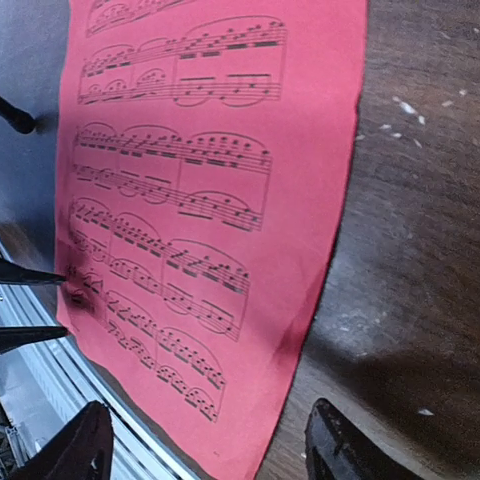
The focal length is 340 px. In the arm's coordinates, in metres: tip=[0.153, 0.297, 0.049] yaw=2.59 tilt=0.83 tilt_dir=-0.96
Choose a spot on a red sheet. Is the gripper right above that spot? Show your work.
Red sheet: at (207, 120)
Where the gripper would land: (278, 373)
Offset right in the picture: about -0.032 m
Offset up in the picture: about 0.096 m
Picture right, in the arm's axes = (cos(yaw), sin(yaw)) = (cos(2.59), sin(2.59)) = (-0.852, 0.524)
Picture up, in the arm's axes = (-sin(yaw), cos(yaw)) = (-0.524, -0.852)
Move = offset right * picture right + offset up * picture up = -0.032 * (-0.852, 0.524) + 0.096 * (-0.524, -0.852) = (-0.023, -0.099) m
Target = tip + move = (0.153, 0.297) + (-0.023, -0.099) = (0.130, 0.198) m
Length of the move = sqrt((-0.023)^2 + (-0.099)^2) = 0.102 m
Lined up (within 0.02 m)? 0.102 >= 0.02, so no
